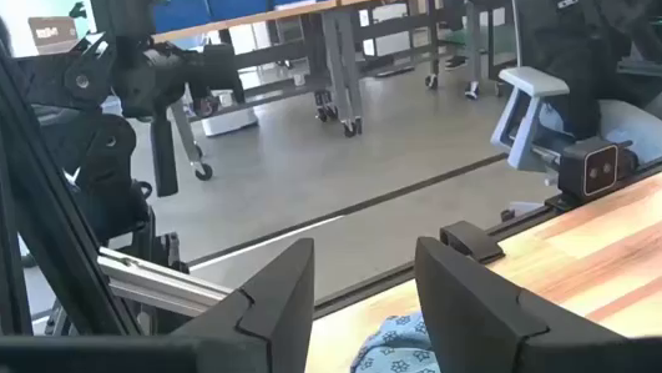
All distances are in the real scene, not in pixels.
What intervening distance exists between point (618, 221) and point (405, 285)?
0.204 metres

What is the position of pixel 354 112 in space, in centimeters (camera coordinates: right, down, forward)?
(17.8, -55.7, 306.9)

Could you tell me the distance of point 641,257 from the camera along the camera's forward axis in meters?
0.319

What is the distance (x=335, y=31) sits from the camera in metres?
2.852

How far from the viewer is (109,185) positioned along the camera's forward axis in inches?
18.00

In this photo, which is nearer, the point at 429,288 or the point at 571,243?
the point at 429,288

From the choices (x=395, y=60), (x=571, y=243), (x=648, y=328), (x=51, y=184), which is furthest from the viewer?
(x=395, y=60)

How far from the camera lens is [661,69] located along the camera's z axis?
0.670 metres

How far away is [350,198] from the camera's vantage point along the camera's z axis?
6.926 feet

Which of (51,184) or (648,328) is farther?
(648,328)

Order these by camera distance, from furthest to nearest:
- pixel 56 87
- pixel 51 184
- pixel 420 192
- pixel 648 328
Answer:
pixel 420 192 > pixel 56 87 > pixel 648 328 > pixel 51 184

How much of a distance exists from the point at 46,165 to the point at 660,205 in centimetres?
48.5

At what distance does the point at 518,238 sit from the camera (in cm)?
36.5

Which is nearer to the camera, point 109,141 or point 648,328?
point 648,328

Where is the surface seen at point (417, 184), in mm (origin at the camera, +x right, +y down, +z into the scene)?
(456, -13, 2156)

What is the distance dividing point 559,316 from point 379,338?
19.7 centimetres

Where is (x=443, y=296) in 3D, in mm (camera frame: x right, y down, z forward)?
(24, 23, 86)

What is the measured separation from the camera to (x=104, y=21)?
0.464 m

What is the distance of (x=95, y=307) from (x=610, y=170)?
45.0 cm

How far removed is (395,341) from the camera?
0.241 m

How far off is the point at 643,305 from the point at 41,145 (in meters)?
0.387

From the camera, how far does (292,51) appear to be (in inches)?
115.62

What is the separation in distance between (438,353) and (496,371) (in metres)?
0.025
